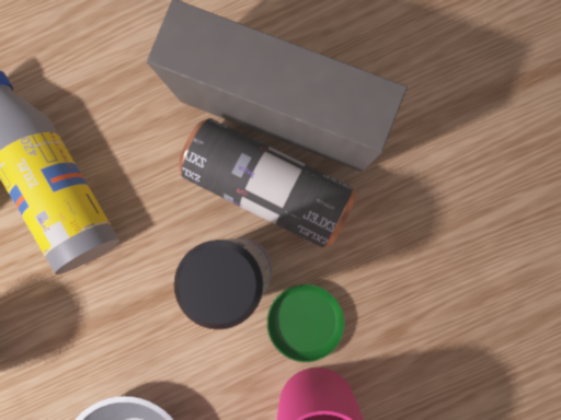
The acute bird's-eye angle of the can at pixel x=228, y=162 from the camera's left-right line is 27 degrees.
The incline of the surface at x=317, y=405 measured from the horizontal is 90 degrees.
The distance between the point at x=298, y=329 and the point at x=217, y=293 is 147 millimetres.
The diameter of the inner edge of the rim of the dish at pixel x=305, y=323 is 60 millimetres.
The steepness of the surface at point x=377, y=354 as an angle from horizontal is 0 degrees.
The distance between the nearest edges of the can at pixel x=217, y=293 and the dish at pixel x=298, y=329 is 10 millimetres.
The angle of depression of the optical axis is 87 degrees.
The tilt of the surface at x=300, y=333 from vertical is 90 degrees.
